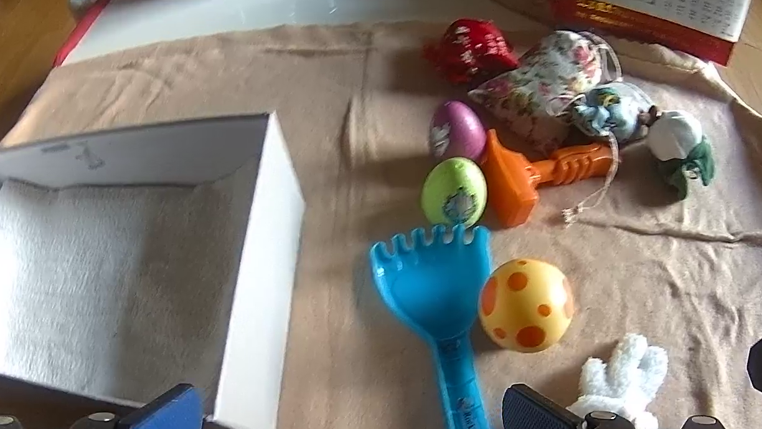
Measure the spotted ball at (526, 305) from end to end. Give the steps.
Actual size ≈ 6.1 cm
Opposite edges: (526, 259), (526, 352)
Size in pixels = 352 - 259 = 93 px
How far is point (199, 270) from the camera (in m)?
0.34
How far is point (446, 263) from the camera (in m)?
0.35
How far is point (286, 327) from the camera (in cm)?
34.6
